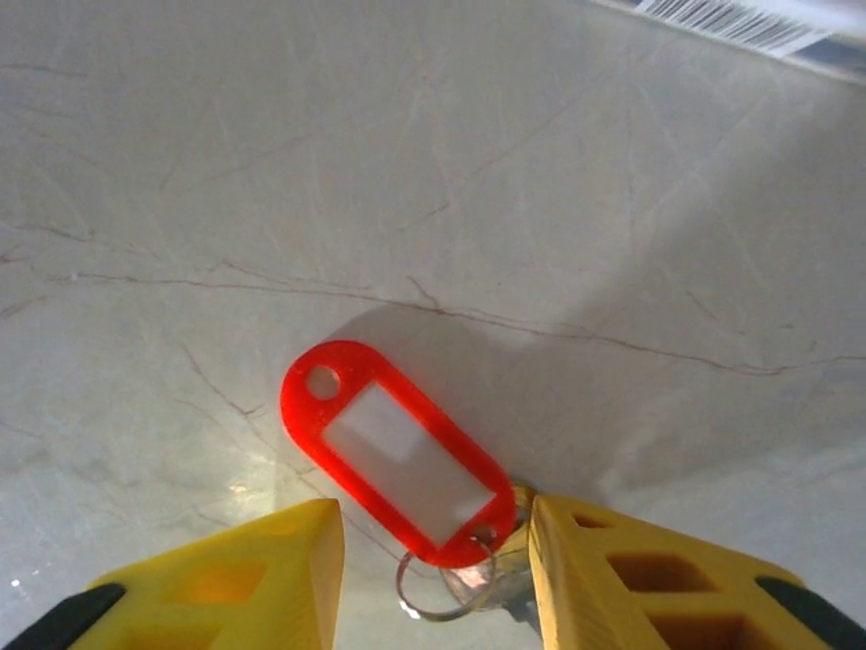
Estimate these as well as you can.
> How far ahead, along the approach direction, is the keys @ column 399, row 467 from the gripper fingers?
0.8 cm or so.
